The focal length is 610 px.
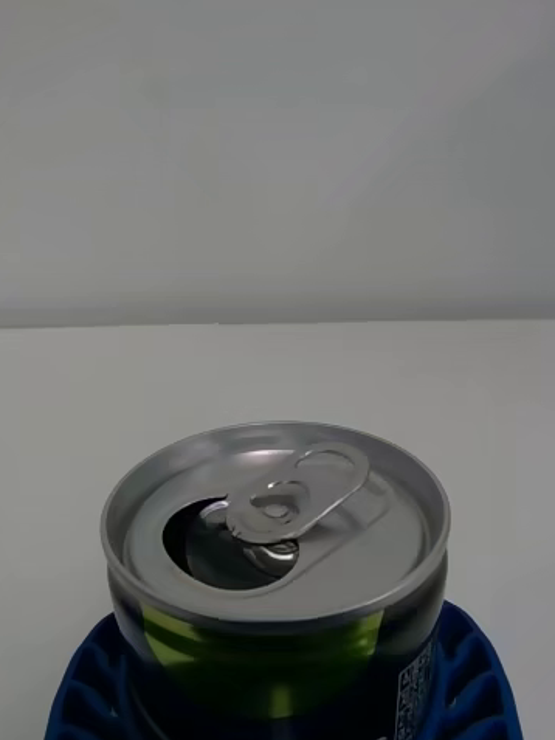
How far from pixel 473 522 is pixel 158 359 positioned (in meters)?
0.16

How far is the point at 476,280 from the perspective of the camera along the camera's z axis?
316 mm

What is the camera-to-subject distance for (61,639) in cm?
17.5

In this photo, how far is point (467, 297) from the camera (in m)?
0.32

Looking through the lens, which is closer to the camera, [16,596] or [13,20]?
[16,596]

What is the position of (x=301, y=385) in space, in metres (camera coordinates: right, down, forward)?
(0.011, 0.007, 0.277)

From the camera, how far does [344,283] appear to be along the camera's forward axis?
31.5 cm

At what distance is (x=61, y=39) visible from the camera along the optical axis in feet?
0.81

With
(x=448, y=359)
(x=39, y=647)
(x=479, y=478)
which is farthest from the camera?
(x=448, y=359)

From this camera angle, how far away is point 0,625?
0.18 metres

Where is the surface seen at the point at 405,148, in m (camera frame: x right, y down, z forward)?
(0.057, -0.098, 0.274)

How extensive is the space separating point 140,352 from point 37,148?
0.10 metres

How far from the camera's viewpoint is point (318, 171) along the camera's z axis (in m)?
0.28

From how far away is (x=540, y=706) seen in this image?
0.16 metres

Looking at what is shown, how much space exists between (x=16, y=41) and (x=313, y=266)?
0.510ft

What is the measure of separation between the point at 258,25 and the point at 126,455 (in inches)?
6.94

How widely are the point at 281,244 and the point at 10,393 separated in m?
0.14

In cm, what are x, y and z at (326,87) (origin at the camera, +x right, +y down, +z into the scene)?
(2.0, -11.7, 26.0)

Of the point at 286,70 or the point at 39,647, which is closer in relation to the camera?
the point at 39,647

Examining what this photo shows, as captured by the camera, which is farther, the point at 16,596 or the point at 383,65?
the point at 383,65

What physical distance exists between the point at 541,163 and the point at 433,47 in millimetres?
74

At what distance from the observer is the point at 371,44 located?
0.821ft

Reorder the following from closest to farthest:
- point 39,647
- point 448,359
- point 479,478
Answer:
point 39,647, point 479,478, point 448,359
